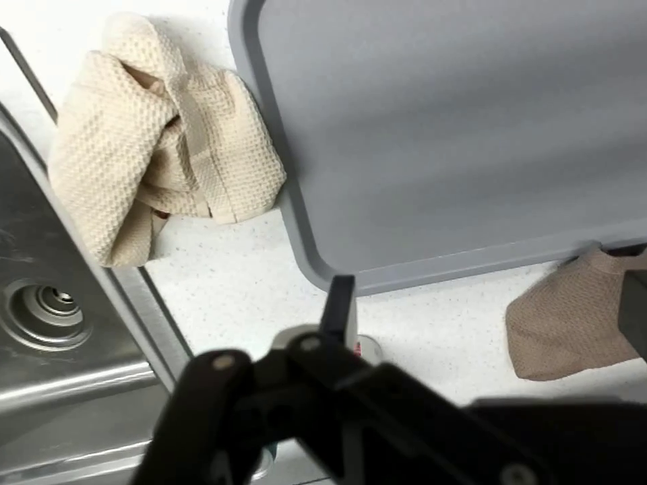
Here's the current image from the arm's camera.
**Question:** Can the hand, opened 30 centimeters, get around the cream cloth seen at x=162, y=149?
**Answer:** Yes

**Question:** Which one is deeper in the image, the grey tray or the cream cloth seen at x=162, y=149?
**Answer:** Between the cream cloth seen at x=162, y=149 and the grey tray, the more distant from the lens is the grey tray.

**Question:** Distance between the crumpled brown cloth seen at x=566, y=324 and the grey tray seen at x=500, y=135 please
[cm]
**Answer:** The distance separating the crumpled brown cloth seen at x=566, y=324 and the grey tray is roughly 20.7 centimeters.

**Question:** Can you tell how far the crumpled brown cloth seen at x=566, y=324 is from the camera, in cm?
**Answer:** From where the picture was taken, the crumpled brown cloth seen at x=566, y=324 is about 50.5 centimeters away.

